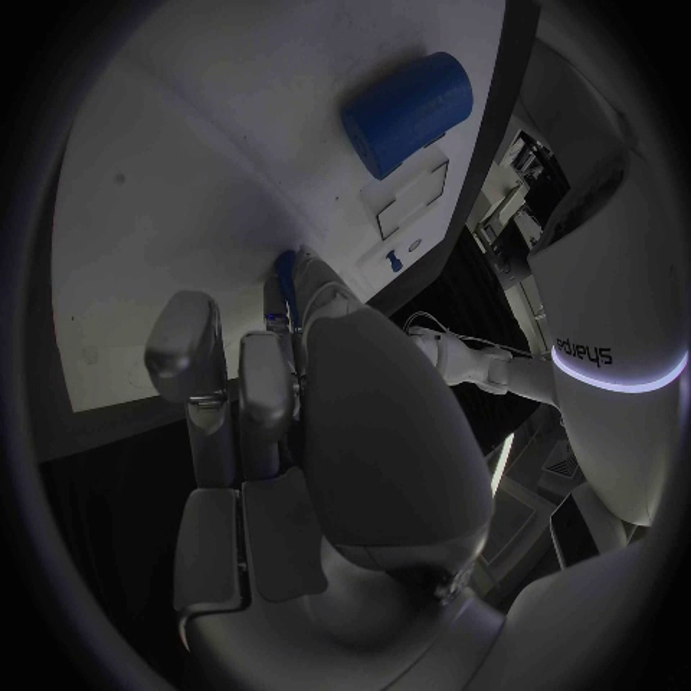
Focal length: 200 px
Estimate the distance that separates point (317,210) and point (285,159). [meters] 0.042 m
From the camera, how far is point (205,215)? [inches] 2.7 in
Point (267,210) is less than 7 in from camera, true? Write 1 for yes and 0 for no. 1
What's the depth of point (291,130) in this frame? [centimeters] 6.8 cm
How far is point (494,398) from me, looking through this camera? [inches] 43.4 in
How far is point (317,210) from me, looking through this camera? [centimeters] 11.9 cm
